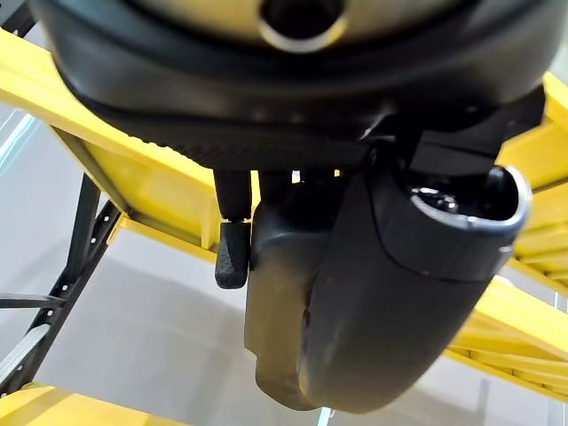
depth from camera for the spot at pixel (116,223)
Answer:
640 millimetres.
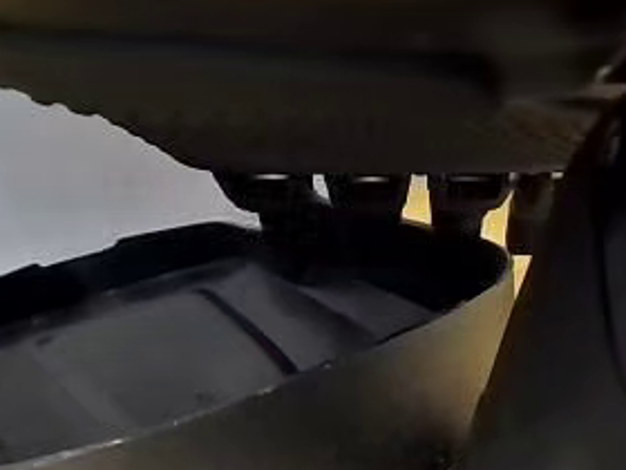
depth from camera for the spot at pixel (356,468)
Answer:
151 millimetres.
